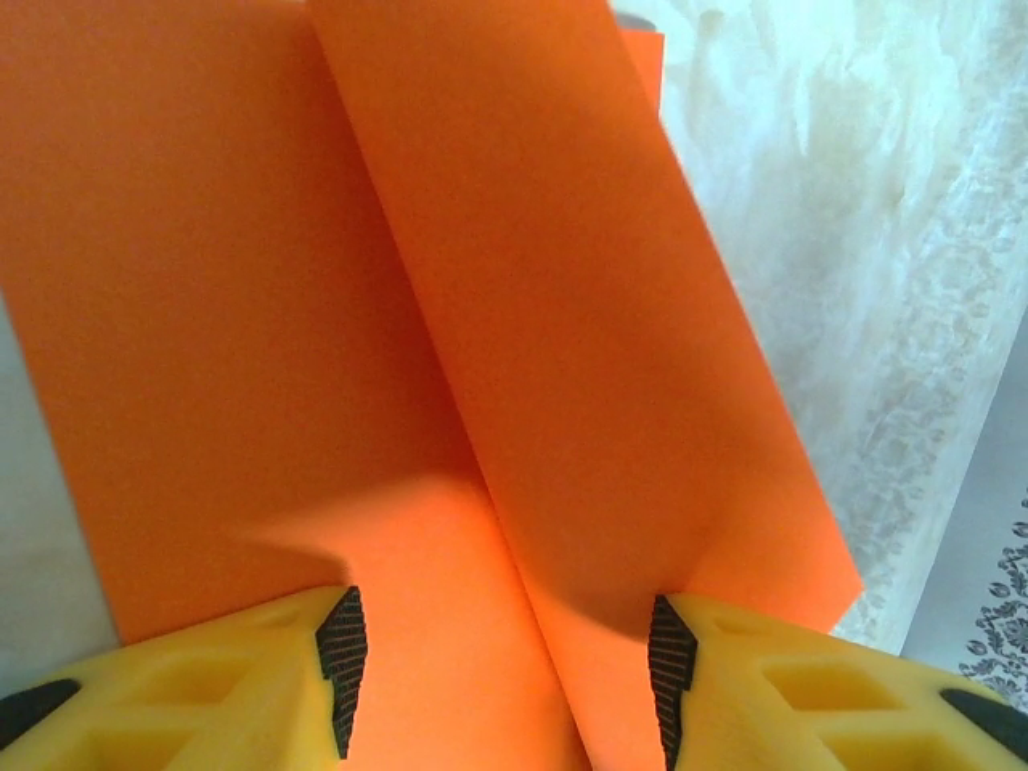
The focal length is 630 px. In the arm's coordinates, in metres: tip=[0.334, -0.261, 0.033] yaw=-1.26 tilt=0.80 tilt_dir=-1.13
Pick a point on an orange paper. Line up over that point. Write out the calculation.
Orange paper: pixel (482, 322)
Spot straight below the gripper: (434, 570)
Offset right in the picture ~ 0.001 m
Offset up in the picture ~ 0.044 m
Picture right, in the arm's axes = (cos(yaw), sin(yaw)) = (cos(-1.26), sin(-1.26)) = (0.306, -0.952)
Picture up, in the arm's axes = (-sin(yaw), cos(yaw)) = (0.952, 0.306)
Move = offset right * picture right + offset up * picture up = 0.001 * (0.306, -0.952) + 0.044 * (0.952, 0.306) = (0.042, 0.013) m
Target = tip + move = (0.334, -0.261) + (0.042, 0.013) = (0.376, -0.248) m
Length of the move = sqrt(0.042**2 + 0.013**2) = 0.044 m
Lined up to begin with (within 0.02 m)? 0.044 >= 0.02, so no
